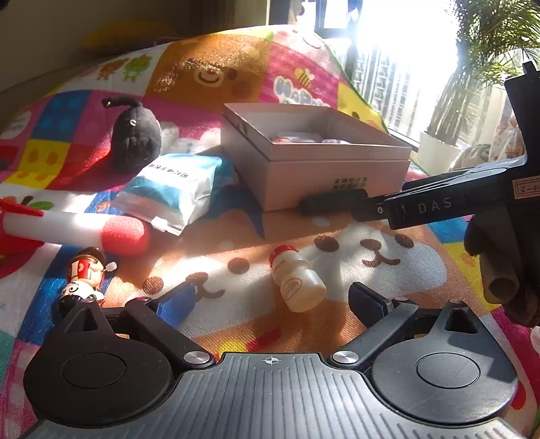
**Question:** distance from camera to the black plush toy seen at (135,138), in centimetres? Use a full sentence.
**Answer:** From the lens, the black plush toy seen at (135,138) is about 26.5 cm away.

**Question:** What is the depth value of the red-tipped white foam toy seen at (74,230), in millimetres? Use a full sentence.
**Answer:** The red-tipped white foam toy seen at (74,230) appears at a camera distance of 155 mm.

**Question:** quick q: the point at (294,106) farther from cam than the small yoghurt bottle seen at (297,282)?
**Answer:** yes

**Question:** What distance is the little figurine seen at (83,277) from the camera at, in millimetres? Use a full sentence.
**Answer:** Relative to the camera, the little figurine seen at (83,277) sits at a depth of 127 mm.

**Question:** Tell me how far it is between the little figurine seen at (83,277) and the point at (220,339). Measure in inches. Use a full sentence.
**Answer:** The distance from the little figurine seen at (83,277) to the point at (220,339) is 3.8 in.

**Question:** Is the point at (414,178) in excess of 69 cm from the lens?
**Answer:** no

